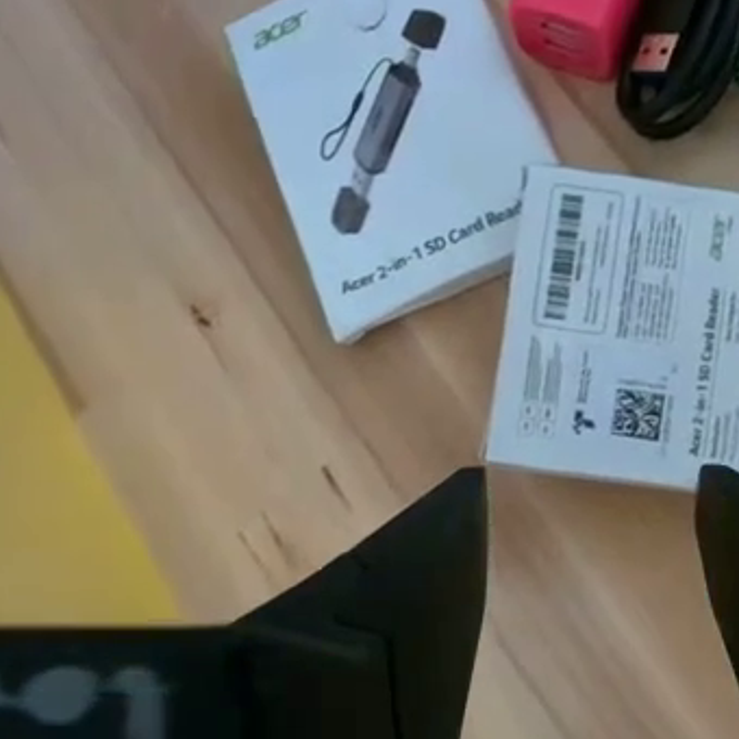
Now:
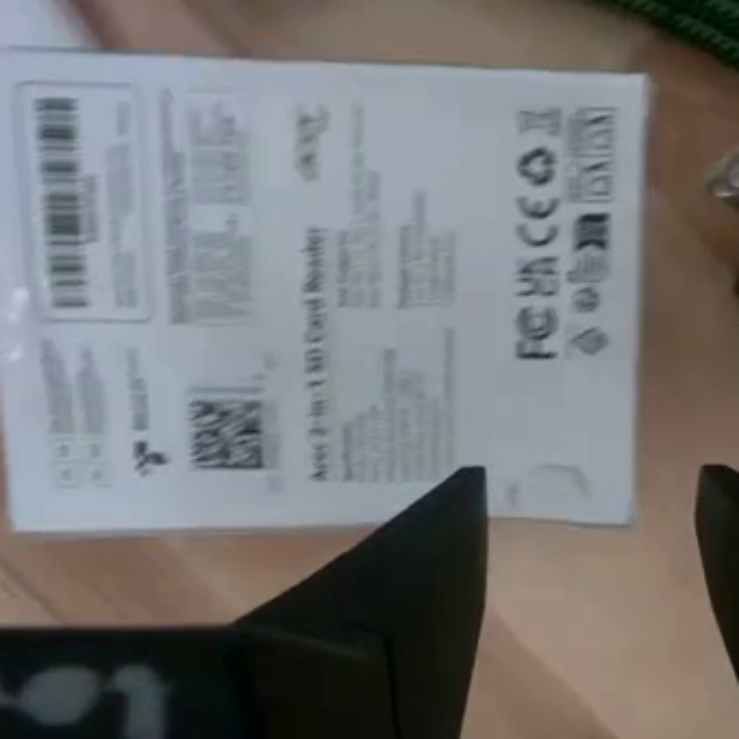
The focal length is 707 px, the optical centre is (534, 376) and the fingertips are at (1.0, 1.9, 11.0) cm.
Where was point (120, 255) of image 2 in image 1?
[592, 290]
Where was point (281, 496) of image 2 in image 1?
[666, 462]
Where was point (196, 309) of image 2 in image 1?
[633, 330]
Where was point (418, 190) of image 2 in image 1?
out of view
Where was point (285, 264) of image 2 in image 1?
[694, 309]
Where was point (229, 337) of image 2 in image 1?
[650, 350]
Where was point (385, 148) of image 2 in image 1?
out of view
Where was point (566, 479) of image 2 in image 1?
out of view
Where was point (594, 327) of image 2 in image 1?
out of view
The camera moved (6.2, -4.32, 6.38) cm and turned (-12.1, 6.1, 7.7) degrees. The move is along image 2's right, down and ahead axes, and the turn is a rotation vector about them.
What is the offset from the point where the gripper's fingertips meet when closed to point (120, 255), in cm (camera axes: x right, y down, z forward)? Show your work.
Match in image 1: (592, 290)
Lens distortion: small
Corrected for the turn = (592, 290) rotated by (12.1, -6.1, -7.7) degrees = (495, 130)
Disparity in x = 495 - 120 = 375 px
Pixels from centre = 495 - 534 = -39 px
Depth = (focal length * move right - pixels from centre * move ahead) / disparity = (707 * 6.2 - (-39) * 6.38) / 375 = (4383.4 - (-248.82)) / 375 = 4632.22 / 375 = 12.4 cm
Right of the camera = (x - centre x) * depth / focal length = (120 - 534) * 12.4 / 707 = -7.3 cm
Down from the camera = (y - centre y) * depth / focal length = (255 - 376) * 12.4 / 707 = -2.1 cm
Offset = (right, down, depth) - fingertips = (-7.3, -2.1, 12.4) - (1.0, 1.9, 11.0) = (-8.3, -4.0, 1.4) cm
Between the fingers? no
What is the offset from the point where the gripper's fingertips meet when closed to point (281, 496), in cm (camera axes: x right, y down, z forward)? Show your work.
Match in image 1: (666, 462)
Lens distortion: small
Corrected for the turn = (666, 462) rotated by (12.1, -6.1, -7.7) degrees = (589, 299)
Disparity in x = 589 - 281 = 308 px
Pixels from centre = 589 - 534 = 55 px
Depth = (focal length * move right - pixels from centre * move ahead) / disparity = (707 * 6.2 - 55 * 6.38) / 308 = (4383.4 - 350.9) / 308 = 4032.5 / 308 = 13.1 cm
Right of the camera = (x - centre x) * depth / focal length = (281 - 534) * 13.1 / 707 = -4.7 cm
Down from the camera = (y - centre y) * depth / focal length = (496 - 376) * 13.1 / 707 = 2.2 cm
Offset = (right, down, depth) - fingertips = (-4.7, 2.2, 13.1) - (1.0, 1.9, 11.0) = (-5.7, 0.3, 2.1) cm
Between the fingers? no
